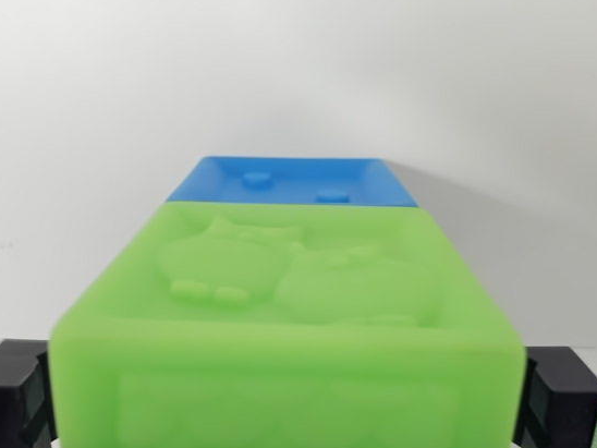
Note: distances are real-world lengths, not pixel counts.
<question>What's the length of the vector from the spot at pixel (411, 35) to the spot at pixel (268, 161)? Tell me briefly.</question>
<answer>53 mm</answer>
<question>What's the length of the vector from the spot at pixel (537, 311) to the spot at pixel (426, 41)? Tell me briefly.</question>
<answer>91 mm</answer>
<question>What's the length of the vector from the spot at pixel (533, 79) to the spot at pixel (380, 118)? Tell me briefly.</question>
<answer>44 mm</answer>
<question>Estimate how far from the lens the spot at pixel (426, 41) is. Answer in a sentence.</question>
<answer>I'd estimate 152 mm.</answer>
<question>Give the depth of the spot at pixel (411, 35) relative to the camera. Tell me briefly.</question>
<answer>About 152 mm.</answer>
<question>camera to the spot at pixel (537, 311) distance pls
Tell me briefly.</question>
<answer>Looks like 176 mm.</answer>
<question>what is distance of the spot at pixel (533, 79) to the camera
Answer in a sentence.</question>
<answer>It's about 155 mm away.</answer>
